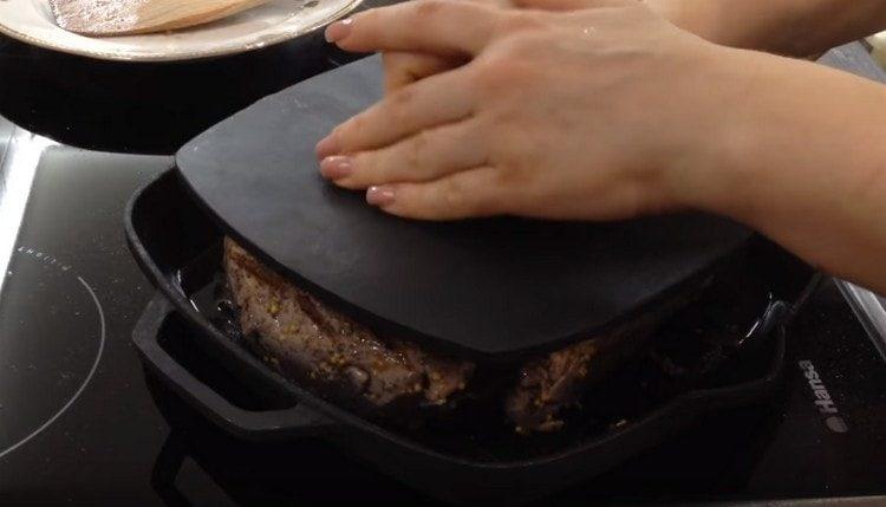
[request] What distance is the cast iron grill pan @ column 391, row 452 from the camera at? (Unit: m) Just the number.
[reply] 0.585
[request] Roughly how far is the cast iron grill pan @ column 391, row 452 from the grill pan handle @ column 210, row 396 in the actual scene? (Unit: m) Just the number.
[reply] 0.079
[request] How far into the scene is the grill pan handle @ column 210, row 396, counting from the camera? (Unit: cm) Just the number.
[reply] 59.2
